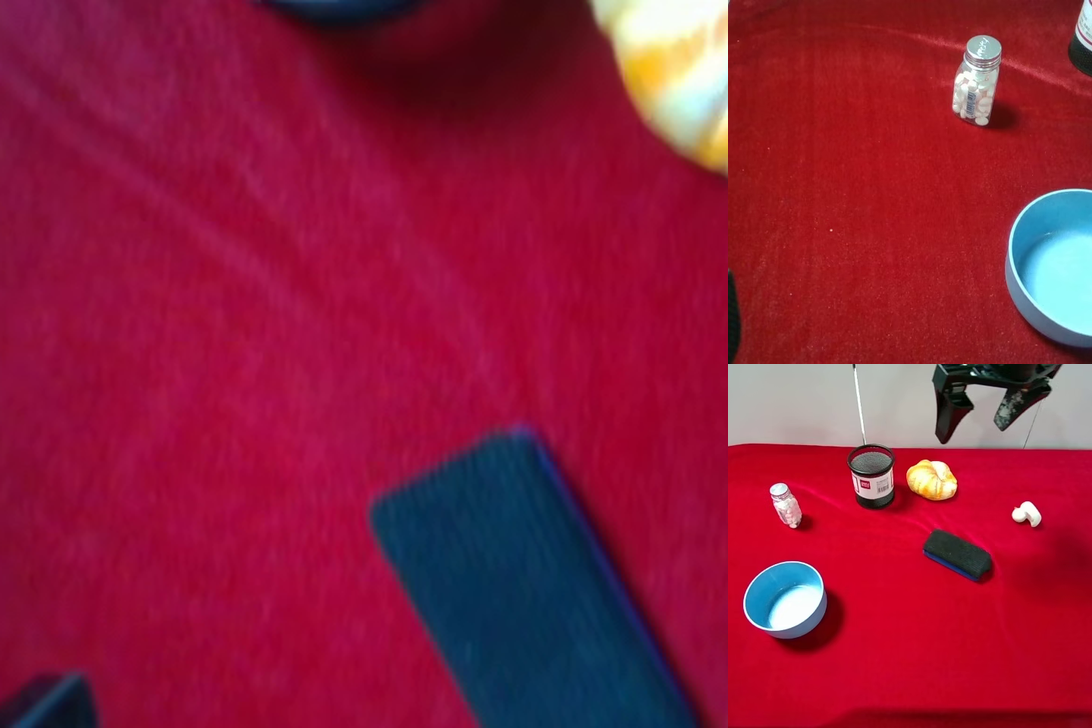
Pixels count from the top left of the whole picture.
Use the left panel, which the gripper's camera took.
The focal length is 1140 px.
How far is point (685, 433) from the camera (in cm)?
33.4
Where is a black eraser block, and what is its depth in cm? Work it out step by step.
Position in the image: (536, 623)
Opposite edges: (460, 687), (627, 595)
Size in pixels = sqrt((627 - 460)**2 + (687 - 595)**2) = 191 px
Physical size ~ 5.5 cm
Depth = focal length * physical size / size in pixels = 1140 * 5.5 / 191 = 32.8 cm
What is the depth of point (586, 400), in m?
0.336
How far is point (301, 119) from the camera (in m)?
0.335
